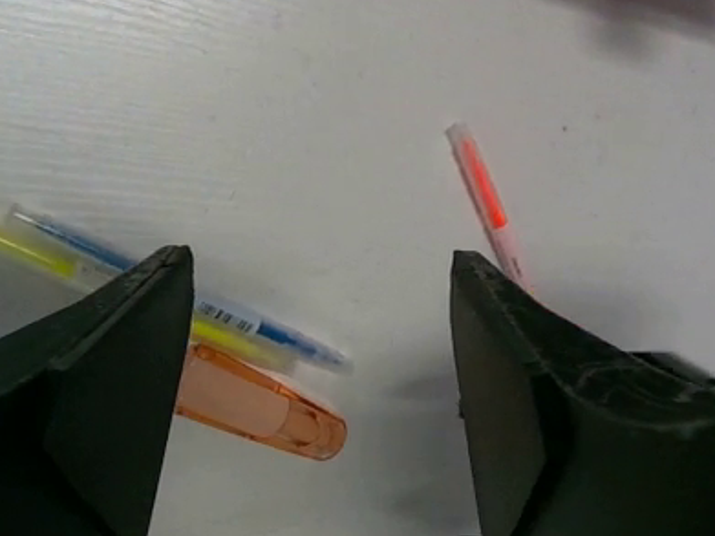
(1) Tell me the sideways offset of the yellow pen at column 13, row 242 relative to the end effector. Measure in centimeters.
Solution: 10.7 centimeters left
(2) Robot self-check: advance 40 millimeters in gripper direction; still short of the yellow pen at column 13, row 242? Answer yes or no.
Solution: yes
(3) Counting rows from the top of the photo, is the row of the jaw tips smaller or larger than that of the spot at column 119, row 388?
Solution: smaller
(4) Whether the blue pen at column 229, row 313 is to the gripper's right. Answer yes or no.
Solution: no
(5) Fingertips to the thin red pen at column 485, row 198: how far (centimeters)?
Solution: 19.8 centimeters
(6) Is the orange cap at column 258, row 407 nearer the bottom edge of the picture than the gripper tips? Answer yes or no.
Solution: yes
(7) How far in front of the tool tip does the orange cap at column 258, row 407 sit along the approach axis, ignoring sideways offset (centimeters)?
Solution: 3.1 centimeters
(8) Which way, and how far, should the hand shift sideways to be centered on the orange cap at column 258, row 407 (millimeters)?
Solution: 29 millimeters left
